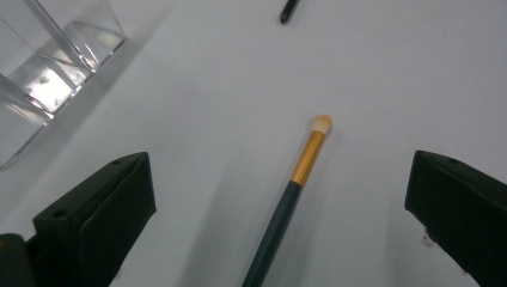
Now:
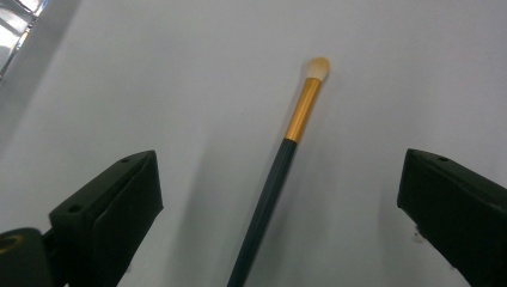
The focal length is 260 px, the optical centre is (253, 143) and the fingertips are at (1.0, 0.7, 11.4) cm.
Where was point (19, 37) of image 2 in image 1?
[74, 88]
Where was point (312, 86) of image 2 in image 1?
[316, 138]
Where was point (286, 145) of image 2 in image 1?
[291, 187]
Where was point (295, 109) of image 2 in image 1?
[301, 156]
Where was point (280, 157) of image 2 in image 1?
[285, 197]
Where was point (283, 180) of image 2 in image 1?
[287, 219]
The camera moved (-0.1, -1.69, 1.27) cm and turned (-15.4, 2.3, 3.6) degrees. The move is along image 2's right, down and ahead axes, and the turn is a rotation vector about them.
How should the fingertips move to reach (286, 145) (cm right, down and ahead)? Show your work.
In image 1: (291, 187)
Lens distortion: small
With the camera's turn undone = (291, 187) rotated by (15.4, -2.3, -3.6) degrees = (281, 114)
Parallax in y = 114 - 145 = -31 px
Pixels from centre = 114 - 143 = -29 px
Depth = (focal length * move down - pixels from centre * move ahead) / parallax = (260 * (-1.69) - (-29) * 1.27) / (-31) = (-439.4 - (-36.83)) / (-31) = -402.57 / (-31) = 13.0 cm
Right of the camera = (x - centre x) * depth / focal length = (286 - 253) * 13.0 / 260 = 1.6 cm
Down from the camera = (y - centre y) * depth / focal length = (145 - 143) * 13.0 / 260 = 0.1 cm
Offset = (right, down, depth) - fingertips = (1.6, 0.1, 13.0) - (1.0, 0.7, 11.4) = (0.6, -0.6, 1.6) cm
Would the fingertips close on that exact spot? no
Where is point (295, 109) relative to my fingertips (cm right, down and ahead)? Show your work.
In image 1: (301, 156)
Lens distortion: small
With the camera's turn undone = (301, 156) rotated by (15.4, -2.3, -3.6) degrees = (290, 83)
Parallax in y = 83 - 109 = -26 px
Pixels from centre = 83 - 143 = -60 px
Depth = (focal length * move down - pixels from centre * move ahead) / parallax = (260 * (-1.69) - (-60) * 1.27) / (-26) = (-439.4 - (-76.2)) / (-26) = -363.2 / (-26) = 14.0 cm
Right of the camera = (x - centre x) * depth / focal length = (295 - 253) * 14.0 / 260 = 2.3 cm
Down from the camera = (y - centre y) * depth / focal length = (109 - 143) * 14.0 / 260 = -1.8 cm
Offset = (right, down, depth) - fingertips = (2.3, -1.8, 14.0) - (1.0, 0.7, 11.4) = (1.3, -2.5, 2.6) cm
Would the fingertips close on that exact spot? no
